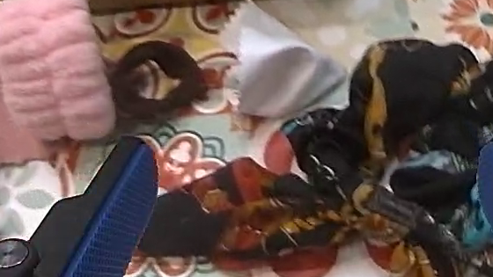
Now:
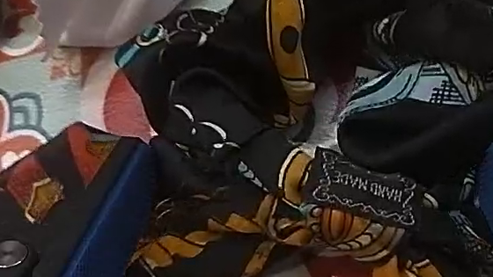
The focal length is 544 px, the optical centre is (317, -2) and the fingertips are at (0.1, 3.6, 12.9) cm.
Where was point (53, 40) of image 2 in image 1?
[237, 109]
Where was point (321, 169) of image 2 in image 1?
[374, 194]
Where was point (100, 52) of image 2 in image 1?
[264, 119]
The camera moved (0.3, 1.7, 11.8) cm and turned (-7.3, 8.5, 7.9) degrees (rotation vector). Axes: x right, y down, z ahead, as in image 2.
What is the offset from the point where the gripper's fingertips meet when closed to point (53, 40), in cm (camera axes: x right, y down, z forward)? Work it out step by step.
In image 1: (237, 109)
Lens distortion: too large to triangulate
Estimated depth: about 13.8 cm
Right of the camera: about -7.3 cm
Down from the camera: about 1.2 cm
From the fingertips = (right, down, depth) - fingertips = (-7.3, 1.2, 13.8) - (0.1, 3.6, 12.9) = (-7.4, -2.4, 0.9) cm
Between the fingers? no
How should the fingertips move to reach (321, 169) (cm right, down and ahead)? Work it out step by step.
In image 1: (374, 194)
Lens distortion: too large to triangulate
Estimated depth: about 10.0 cm
Right of the camera = (x - centre x) * depth / focal length = (321 - 317) * 10.0 / 544 = 0.1 cm
Down from the camera = (y - centre y) * depth / focal length = (169 - (-2)) * 10.0 / 544 = 3.1 cm
From the fingertips = (right, down, depth) - fingertips = (0.1, 3.1, 10.0) - (0.1, 3.6, 12.9) = (0.0, -0.5, -2.9) cm
Between the fingers? maybe
